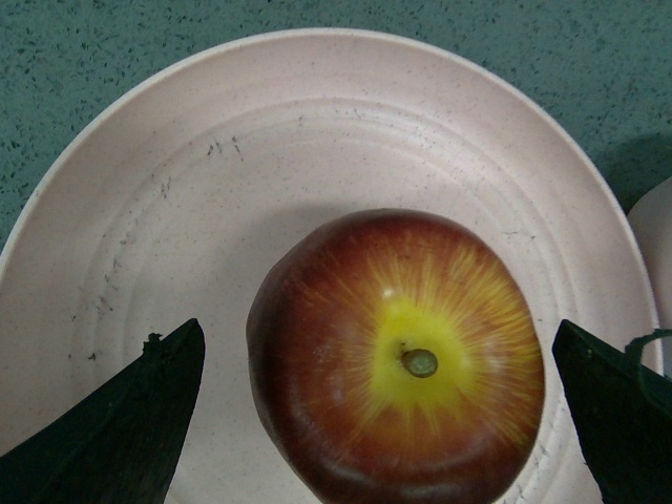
Lining up the fingers on the plate seen at [154, 226] means moving them 74 millimeters left and 3 millimeters up.
The plate seen at [154, 226] lies ahead of the gripper tips, along the gripper axis, by 55 millimeters.
The distance between the lens and the apple seen at [397, 366] is 89 millimeters.
